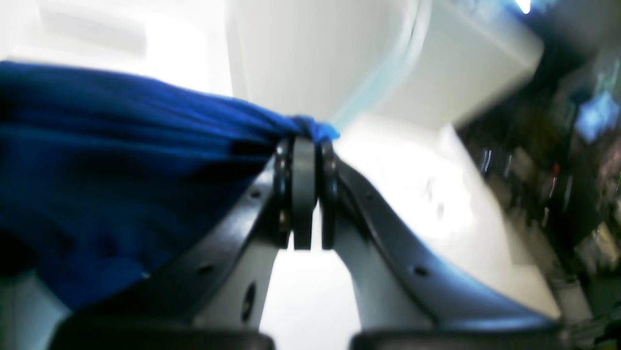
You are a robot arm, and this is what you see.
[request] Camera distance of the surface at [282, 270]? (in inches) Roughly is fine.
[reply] 20 inches
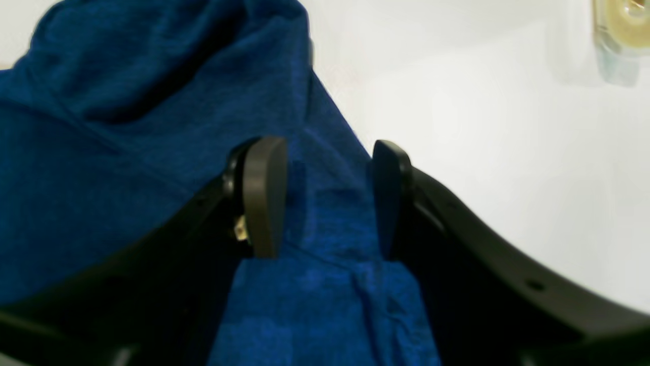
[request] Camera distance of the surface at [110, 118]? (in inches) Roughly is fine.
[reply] 6 inches
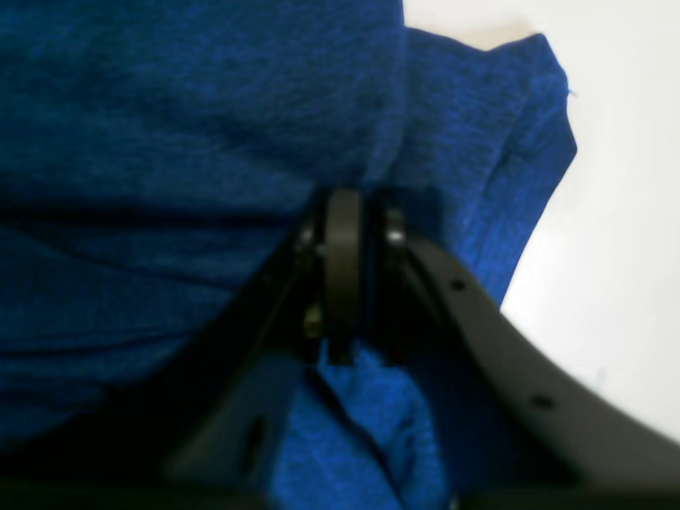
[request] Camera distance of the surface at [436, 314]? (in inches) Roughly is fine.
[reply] 3 inches
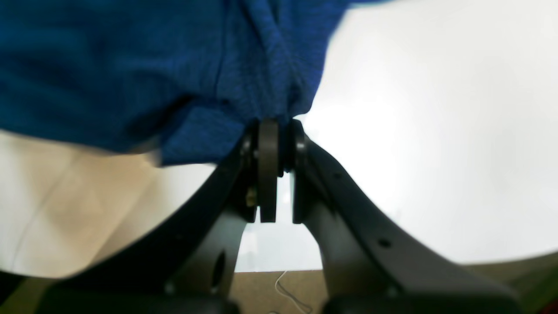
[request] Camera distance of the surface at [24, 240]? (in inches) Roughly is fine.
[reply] 9 inches
